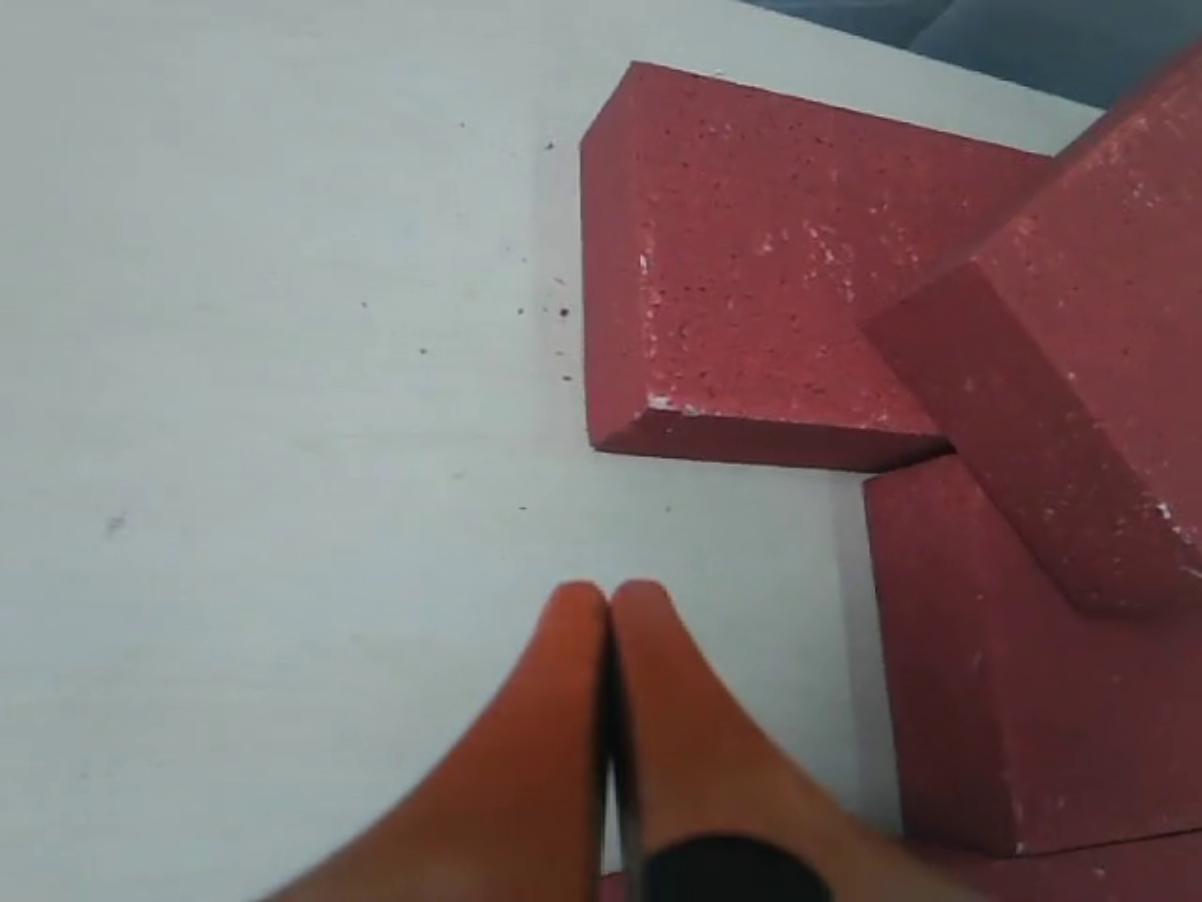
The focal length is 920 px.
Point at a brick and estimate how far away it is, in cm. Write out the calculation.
Pixel: (757, 220)
Opposite edges: (744, 460), (825, 105)
Apparent size = sqrt((825 - 744)**2 + (460 - 105)**2) = 364 px
Actual size ~ 12.4 cm
Distance = focal length * actual size / apparent size = 920 * 12.4 / 364 = 31.3 cm
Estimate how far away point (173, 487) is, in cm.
25.0
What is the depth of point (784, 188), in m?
0.300
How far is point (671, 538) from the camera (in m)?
0.303
